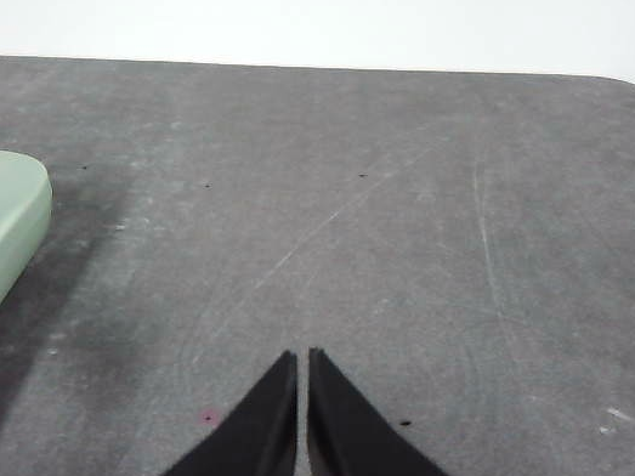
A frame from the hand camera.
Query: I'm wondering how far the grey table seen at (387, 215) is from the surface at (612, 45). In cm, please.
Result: Roughly 47.1cm.
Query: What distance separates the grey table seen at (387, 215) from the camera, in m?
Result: Its depth is about 0.403m.
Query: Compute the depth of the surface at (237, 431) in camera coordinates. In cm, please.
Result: Its depth is about 8.6cm.
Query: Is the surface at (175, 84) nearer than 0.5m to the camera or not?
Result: no
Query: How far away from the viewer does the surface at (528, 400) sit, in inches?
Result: 10.6in from the camera.
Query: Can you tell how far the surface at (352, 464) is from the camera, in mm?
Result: Approximately 77mm.
